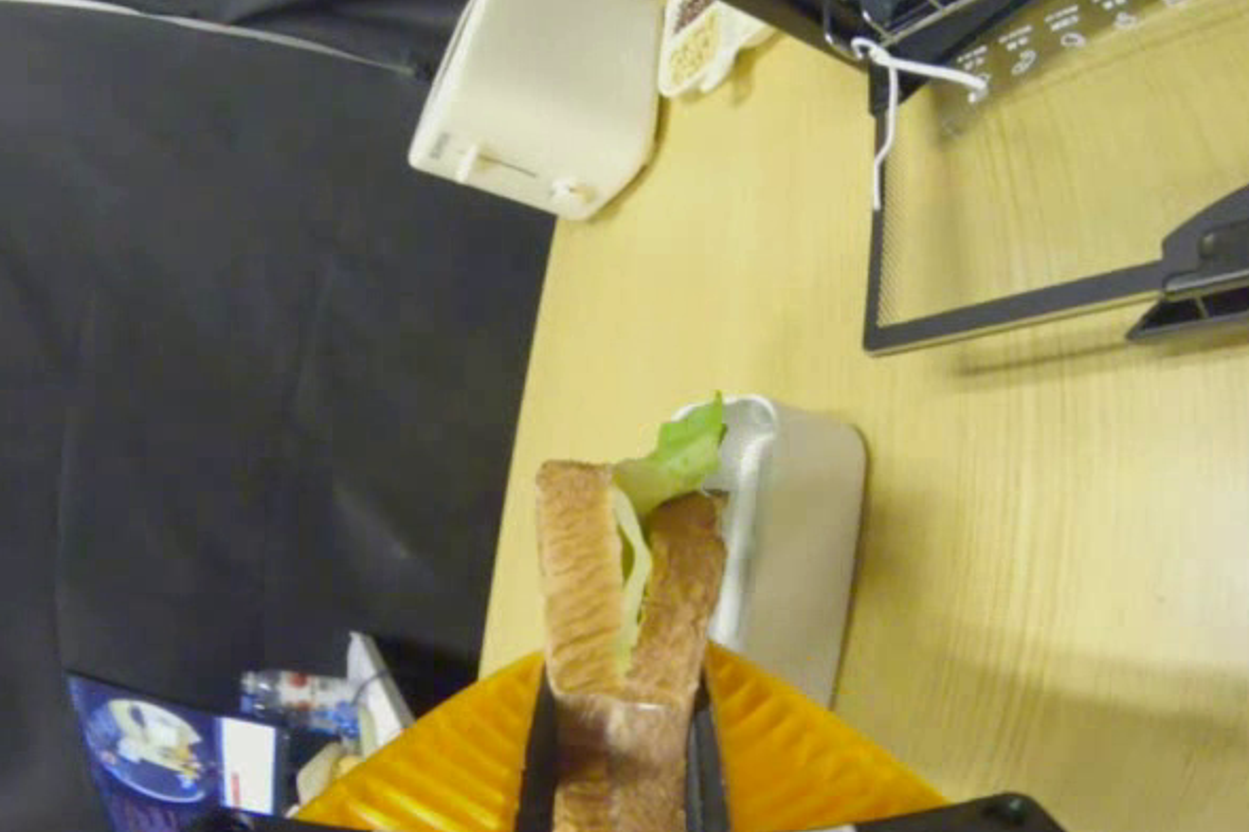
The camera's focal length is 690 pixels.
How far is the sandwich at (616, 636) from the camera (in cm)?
12.6
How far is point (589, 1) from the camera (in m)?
0.41
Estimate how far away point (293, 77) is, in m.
0.81
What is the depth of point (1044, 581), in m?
0.15
